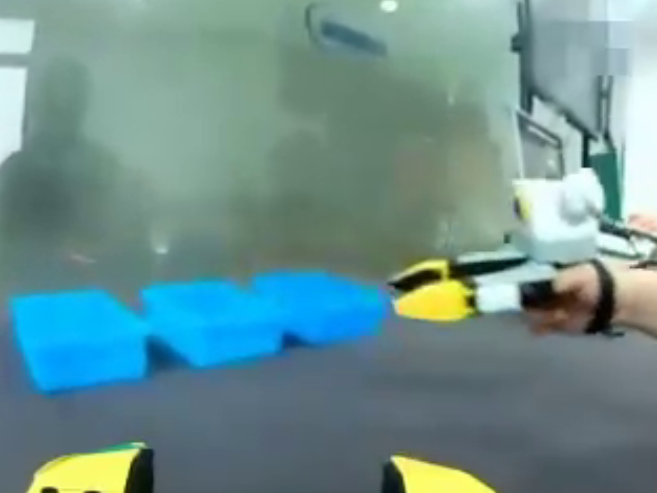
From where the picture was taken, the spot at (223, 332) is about 440mm away.
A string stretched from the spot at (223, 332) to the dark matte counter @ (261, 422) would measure 128mm.
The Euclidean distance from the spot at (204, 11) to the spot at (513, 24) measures 1204mm.
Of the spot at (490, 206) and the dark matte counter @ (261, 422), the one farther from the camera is the spot at (490, 206).
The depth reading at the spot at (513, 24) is 1374mm.
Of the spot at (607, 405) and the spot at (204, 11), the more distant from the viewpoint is the spot at (204, 11).
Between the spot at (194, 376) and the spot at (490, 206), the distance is 1189mm.
